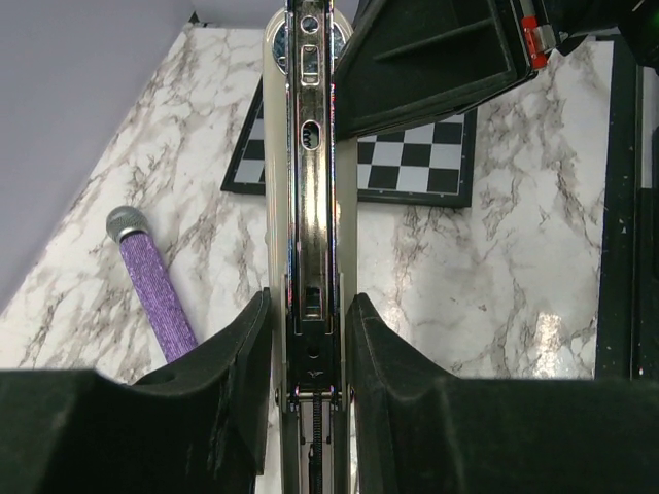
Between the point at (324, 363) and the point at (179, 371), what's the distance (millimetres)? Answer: 61 millimetres
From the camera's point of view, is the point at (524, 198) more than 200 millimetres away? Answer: yes
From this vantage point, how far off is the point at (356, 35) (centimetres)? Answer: 14.5 centimetres
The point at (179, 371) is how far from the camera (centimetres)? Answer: 7.9 centimetres
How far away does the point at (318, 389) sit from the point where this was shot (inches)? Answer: 5.2 inches
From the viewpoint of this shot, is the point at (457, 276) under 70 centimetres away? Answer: yes
